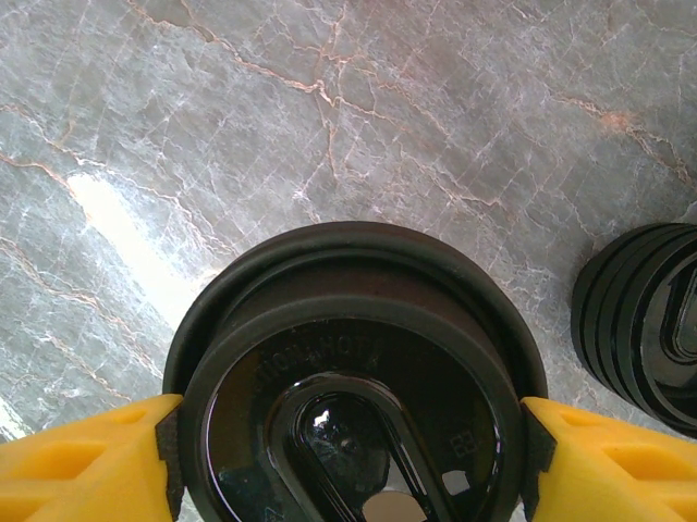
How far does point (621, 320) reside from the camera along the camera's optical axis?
0.17 meters

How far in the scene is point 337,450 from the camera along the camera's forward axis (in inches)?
3.42

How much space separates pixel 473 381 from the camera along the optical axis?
3.23 inches

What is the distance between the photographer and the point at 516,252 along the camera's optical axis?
0.22 m

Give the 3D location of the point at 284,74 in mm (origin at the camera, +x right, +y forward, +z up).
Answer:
(-33, 206, 89)

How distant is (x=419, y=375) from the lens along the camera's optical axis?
0.08m

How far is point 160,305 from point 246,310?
0.515 feet

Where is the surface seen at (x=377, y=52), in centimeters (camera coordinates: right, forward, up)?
(1.2, 20.7, 10.0)

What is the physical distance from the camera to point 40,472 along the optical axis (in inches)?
2.65

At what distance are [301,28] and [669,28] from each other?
0.18m

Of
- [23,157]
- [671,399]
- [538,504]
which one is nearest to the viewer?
[538,504]

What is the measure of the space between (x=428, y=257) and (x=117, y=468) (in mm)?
65

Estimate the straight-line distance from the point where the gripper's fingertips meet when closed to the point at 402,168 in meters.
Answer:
0.15

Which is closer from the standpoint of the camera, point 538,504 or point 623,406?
point 538,504

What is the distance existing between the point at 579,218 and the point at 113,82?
0.24 m

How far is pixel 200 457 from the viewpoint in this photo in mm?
85

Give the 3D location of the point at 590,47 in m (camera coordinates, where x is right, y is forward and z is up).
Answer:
(0.118, 0.210, 0.105)

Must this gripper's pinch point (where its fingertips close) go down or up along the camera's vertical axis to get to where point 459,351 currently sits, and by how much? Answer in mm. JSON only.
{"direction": "up", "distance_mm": 18}

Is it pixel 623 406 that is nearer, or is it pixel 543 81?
pixel 543 81

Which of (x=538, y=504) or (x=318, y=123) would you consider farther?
(x=318, y=123)

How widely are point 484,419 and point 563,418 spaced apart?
14 mm

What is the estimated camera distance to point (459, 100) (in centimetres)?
21.1

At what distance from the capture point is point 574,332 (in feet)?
0.67

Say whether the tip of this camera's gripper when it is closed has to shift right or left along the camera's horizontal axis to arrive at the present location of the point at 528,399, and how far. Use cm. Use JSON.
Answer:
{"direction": "right", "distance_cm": 3.6}

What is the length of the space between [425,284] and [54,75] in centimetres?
21.7

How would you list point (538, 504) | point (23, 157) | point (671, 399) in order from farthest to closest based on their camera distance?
1. point (23, 157)
2. point (671, 399)
3. point (538, 504)

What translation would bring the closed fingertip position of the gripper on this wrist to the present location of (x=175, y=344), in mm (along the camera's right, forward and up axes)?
(-40, 2, 16)
